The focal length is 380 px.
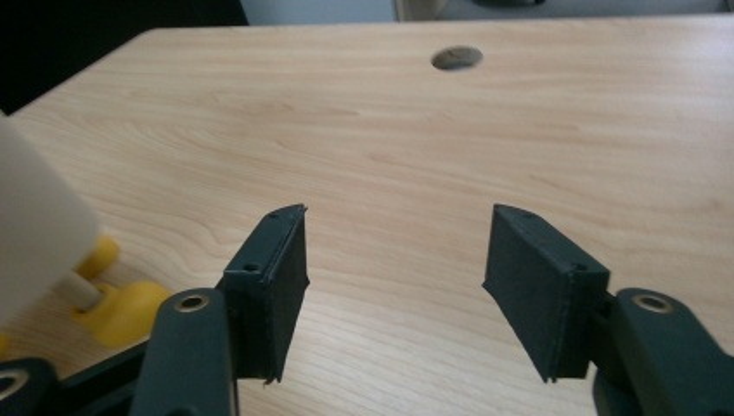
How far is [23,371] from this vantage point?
0.187 ft

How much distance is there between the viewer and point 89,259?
10.02 inches

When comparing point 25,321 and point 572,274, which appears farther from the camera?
point 25,321

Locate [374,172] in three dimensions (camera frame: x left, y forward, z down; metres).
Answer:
(-0.007, 0.279, -0.027)

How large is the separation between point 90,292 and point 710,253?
0.328m

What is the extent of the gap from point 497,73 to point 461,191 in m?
0.149

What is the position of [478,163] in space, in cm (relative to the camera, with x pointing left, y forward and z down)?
(-7.9, 26.3, -3.1)

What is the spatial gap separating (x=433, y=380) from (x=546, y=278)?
11.9 centimetres

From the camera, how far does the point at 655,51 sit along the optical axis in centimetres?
31.1

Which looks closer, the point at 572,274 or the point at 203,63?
the point at 572,274

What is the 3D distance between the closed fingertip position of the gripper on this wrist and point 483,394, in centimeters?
10.2

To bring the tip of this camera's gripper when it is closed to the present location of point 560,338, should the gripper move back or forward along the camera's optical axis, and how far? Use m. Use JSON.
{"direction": "back", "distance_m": 0.040}

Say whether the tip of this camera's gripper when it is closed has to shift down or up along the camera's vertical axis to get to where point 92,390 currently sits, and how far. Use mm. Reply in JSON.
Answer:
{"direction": "down", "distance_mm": 22}

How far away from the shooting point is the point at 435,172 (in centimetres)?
26.6

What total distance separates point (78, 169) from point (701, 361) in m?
0.463

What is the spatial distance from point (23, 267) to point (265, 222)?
0.428ft

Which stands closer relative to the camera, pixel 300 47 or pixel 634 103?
pixel 634 103

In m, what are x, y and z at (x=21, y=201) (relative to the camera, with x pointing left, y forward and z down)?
(0.134, 0.145, -0.003)

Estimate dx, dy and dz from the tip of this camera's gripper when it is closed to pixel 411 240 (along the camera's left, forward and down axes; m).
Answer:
(-0.019, 0.119, 0.011)

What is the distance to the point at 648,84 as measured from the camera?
0.285 meters

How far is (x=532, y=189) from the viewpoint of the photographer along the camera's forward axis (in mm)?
239

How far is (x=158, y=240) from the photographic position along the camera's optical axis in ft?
0.910

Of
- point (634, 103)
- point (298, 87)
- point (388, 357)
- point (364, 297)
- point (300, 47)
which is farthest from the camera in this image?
point (300, 47)

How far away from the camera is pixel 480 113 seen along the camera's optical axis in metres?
0.301

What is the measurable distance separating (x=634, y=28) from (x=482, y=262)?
29.5 cm

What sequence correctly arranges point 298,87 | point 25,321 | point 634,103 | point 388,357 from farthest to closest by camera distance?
point 298,87
point 634,103
point 25,321
point 388,357

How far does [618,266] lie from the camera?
19.4 centimetres
